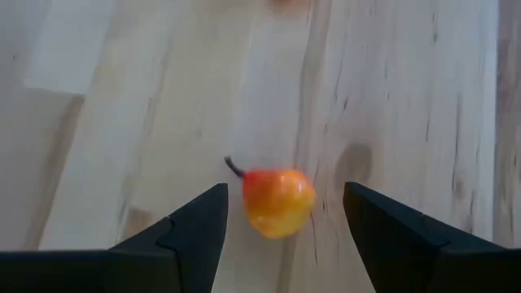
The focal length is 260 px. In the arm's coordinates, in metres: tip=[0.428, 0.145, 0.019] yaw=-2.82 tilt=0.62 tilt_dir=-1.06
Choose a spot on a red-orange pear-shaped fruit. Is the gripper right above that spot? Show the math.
Red-orange pear-shaped fruit: at (278, 190)
Spot straight below the gripper: (291, 191)
Gap right in the image ~ -0.005 m
Gap up in the image ~ 0.001 m
Image right, in the arm's axes = (cos(yaw), sin(yaw)) = (cos(-2.82), sin(-2.82)) = (-0.949, -0.316)
Image up, in the arm's axes = (-sin(yaw), cos(yaw)) = (0.316, -0.949)
Move = gap right * image right + gap up * image up = -0.005 * (-0.949, -0.316) + 0.001 * (0.316, -0.949) = (0.005, 0.001) m
Goal = tip + move = (0.428, 0.145) + (0.005, 0.001) = (0.433, 0.146) m
Distance to move = sqrt(0.005**2 + 0.001**2) = 0.005 m
Lined up (within 0.02 m)? 0.005 < 0.02, so yes
